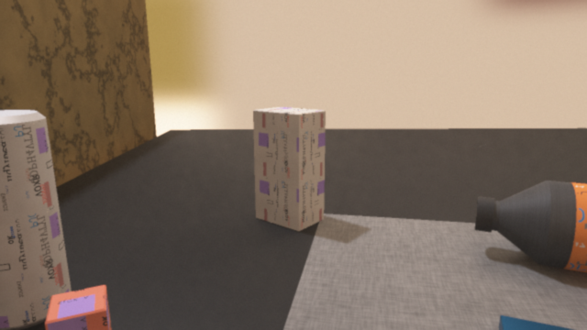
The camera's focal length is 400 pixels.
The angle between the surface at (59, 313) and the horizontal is 0°.
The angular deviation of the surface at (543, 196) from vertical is 45°.
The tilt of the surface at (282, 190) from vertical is 0°.
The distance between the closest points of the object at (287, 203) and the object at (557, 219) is 0.148 m.
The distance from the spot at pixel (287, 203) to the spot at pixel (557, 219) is 0.229 m.
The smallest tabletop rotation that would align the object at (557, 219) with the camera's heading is 65°.
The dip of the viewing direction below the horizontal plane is 13°.
